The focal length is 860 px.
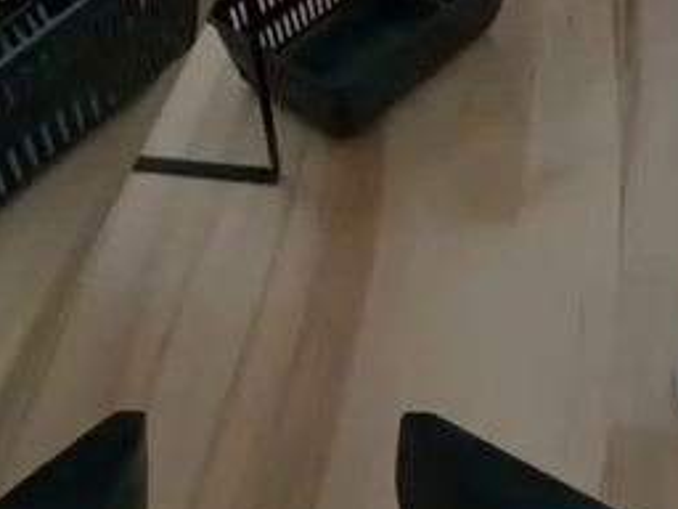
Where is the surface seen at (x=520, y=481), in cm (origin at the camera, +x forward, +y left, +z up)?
(8.7, -1.8, -2.2)

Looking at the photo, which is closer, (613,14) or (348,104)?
(348,104)

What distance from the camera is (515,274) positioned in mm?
422

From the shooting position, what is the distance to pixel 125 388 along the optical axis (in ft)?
1.28

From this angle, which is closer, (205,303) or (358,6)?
(205,303)

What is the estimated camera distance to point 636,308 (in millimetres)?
406

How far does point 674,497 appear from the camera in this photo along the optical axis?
0.35m

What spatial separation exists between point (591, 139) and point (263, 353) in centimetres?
21.1

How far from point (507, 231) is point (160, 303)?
0.572 feet

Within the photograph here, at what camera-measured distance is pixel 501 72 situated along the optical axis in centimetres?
51.4

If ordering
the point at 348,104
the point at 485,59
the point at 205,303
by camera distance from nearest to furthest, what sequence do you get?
the point at 205,303, the point at 348,104, the point at 485,59

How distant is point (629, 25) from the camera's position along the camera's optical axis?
53.3 centimetres

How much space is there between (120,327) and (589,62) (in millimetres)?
302

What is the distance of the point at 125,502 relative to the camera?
0.269ft

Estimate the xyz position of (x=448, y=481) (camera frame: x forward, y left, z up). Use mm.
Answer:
(90, -11, -24)

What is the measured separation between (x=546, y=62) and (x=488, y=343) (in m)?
0.20

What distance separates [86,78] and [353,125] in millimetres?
221

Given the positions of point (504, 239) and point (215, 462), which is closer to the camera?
point (215, 462)

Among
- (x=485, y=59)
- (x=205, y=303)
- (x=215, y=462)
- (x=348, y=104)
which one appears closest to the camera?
(x=215, y=462)

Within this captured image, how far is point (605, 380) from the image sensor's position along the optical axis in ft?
1.26

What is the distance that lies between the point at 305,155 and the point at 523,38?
153 millimetres

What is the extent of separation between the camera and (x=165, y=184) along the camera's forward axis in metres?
0.47

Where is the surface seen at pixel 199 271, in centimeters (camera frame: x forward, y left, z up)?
(43.3, 7.2, -0.9)
